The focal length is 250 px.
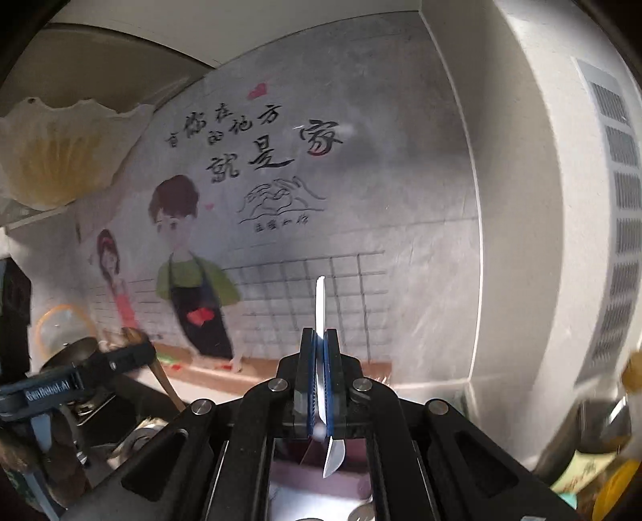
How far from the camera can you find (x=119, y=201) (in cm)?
47.1

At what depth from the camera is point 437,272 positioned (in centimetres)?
32.6

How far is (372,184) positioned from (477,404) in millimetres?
384

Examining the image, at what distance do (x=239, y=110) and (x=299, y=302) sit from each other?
339 millimetres

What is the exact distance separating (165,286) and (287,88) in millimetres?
486

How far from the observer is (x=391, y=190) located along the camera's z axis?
0.31m

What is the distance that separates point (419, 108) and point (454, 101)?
0.179 feet

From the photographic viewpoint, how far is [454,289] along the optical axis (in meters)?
0.33

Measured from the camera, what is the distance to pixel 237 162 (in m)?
0.35

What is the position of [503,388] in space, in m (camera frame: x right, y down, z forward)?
(0.220, 0.140, 0.211)

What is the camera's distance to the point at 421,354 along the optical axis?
1.223ft

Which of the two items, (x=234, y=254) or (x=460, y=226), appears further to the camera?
(x=234, y=254)

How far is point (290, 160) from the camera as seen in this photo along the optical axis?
0.33 m

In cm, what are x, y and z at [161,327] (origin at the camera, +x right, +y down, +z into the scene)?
(-42.7, 14.8, 55.6)

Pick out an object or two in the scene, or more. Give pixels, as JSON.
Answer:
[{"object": "yellow-labelled bottle", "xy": [590, 469]}, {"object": "white vented appliance", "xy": [569, 209]}, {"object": "thin white spoon", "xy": [319, 301]}, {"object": "glass lid", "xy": [60, 328]}]

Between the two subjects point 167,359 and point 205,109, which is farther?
point 167,359

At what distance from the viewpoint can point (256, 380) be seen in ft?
1.62

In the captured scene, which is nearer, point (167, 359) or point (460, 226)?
point (460, 226)
